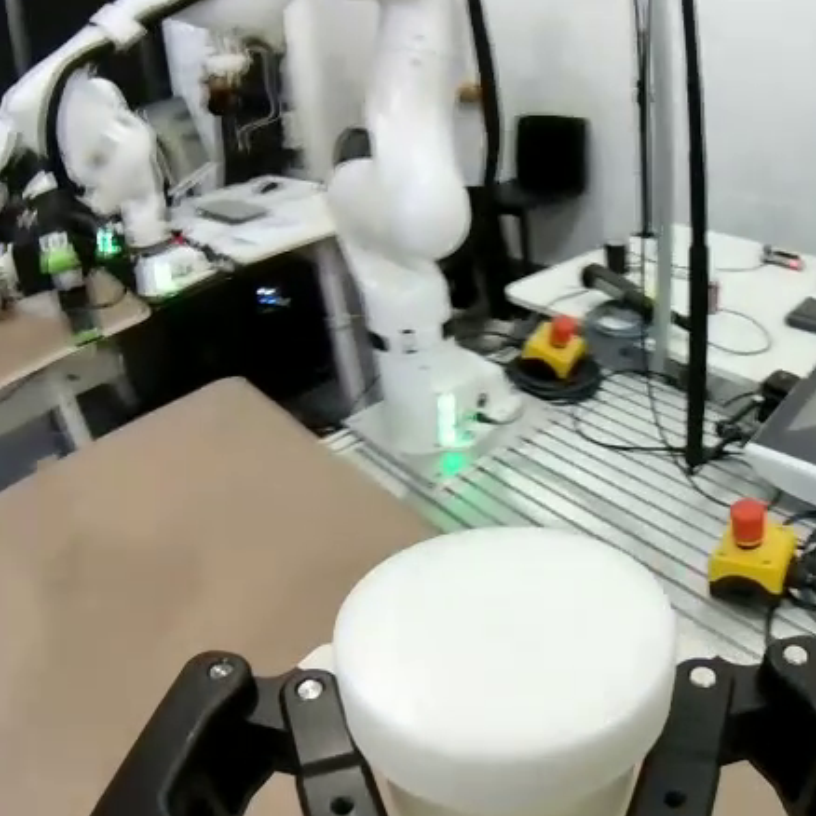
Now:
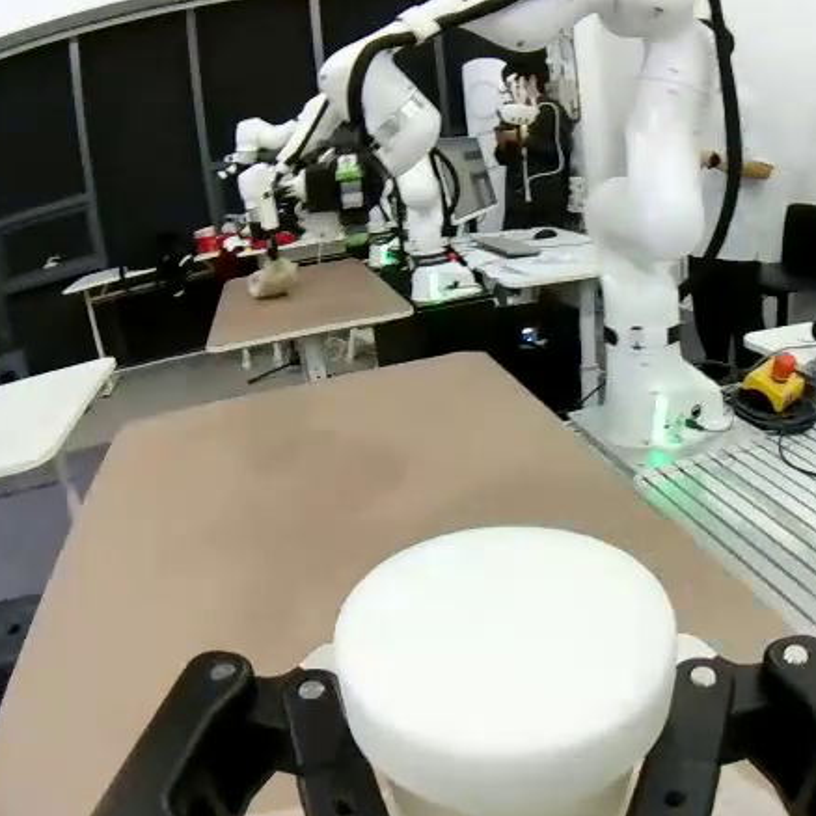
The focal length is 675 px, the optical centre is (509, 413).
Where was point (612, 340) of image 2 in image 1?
[381, 345]
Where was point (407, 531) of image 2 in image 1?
hidden
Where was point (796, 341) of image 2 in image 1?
[563, 290]
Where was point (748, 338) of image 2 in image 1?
[509, 290]
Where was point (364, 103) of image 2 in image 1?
[61, 139]
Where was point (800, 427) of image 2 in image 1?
[589, 391]
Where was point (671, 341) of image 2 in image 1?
[446, 336]
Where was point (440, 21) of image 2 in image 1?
[142, 19]
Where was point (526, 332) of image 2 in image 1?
[266, 293]
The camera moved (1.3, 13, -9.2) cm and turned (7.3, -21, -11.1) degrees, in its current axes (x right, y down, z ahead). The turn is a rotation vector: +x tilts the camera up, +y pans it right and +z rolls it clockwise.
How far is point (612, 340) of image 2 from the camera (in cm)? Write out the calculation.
In image 1: (381, 345)
Lens distortion: small
Corrected for the turn = (381, 345) rotated by (-7.3, 21, 11.1) degrees = (637, 433)
Shift in y = 433 - 340 = 93 px
Pixels from centre = 433 - 413 = 20 px
Depth = (focal length * move down - pixels from centre * move ahead) / shift = (675 * 13 - 20 * (-9.2)) / 93 = (8775 - (-184)) / 93 = 8959 / 93 = 96.3 cm
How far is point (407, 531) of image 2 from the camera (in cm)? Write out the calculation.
In image 1: hidden, so can't triangulate
Estimated depth: about 60.3 cm
